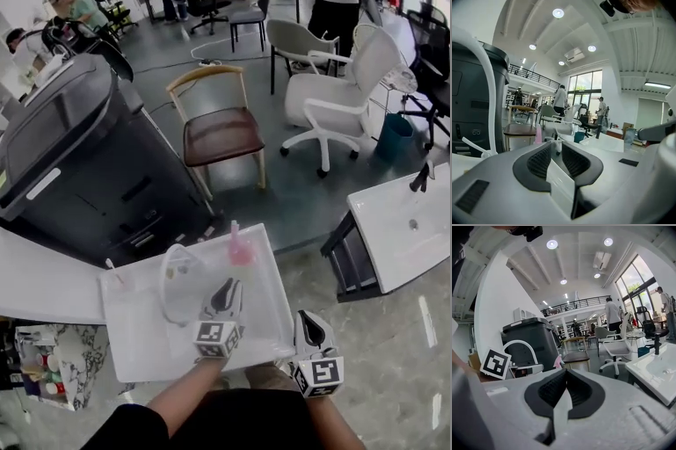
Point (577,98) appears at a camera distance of 19.0 ft.
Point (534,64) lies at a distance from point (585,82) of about 15.5 ft.
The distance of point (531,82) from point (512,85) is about 5.8 ft.
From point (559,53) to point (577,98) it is 14.2 ft.
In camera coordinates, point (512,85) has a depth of 14.8 ft.
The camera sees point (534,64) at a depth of 15.2 ft.
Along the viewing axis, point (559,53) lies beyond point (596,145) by 13.1 ft.
